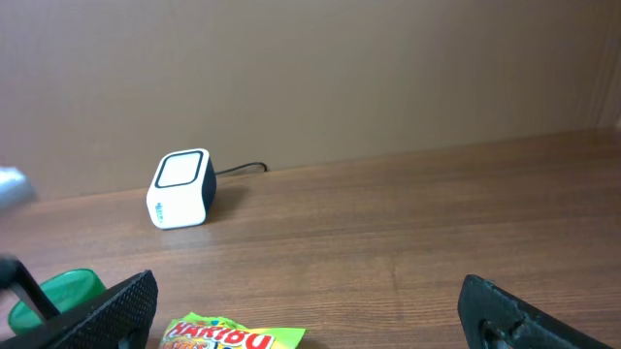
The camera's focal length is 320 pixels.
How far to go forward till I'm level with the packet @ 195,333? 11.5 centimeters
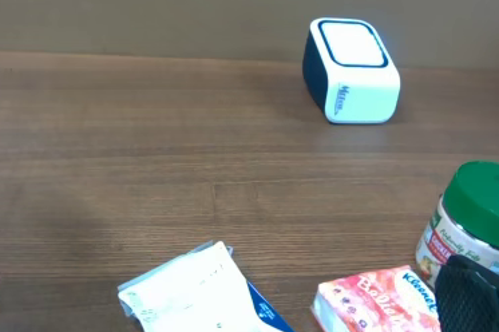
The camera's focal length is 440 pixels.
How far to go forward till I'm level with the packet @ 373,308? 11.6 centimeters
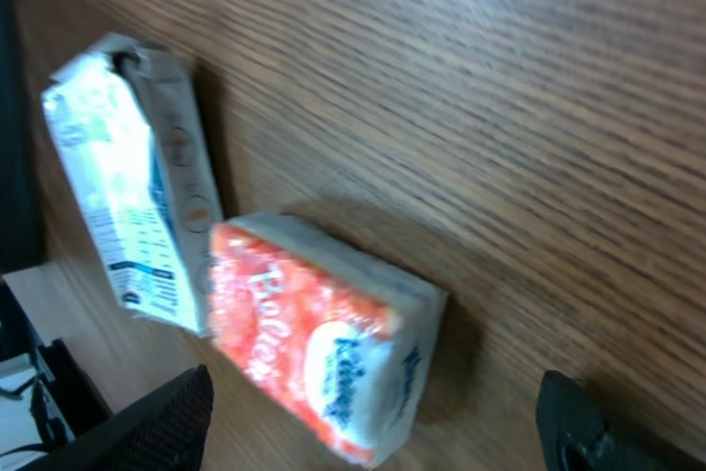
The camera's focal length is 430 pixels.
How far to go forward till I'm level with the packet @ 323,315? 1.8 centimeters
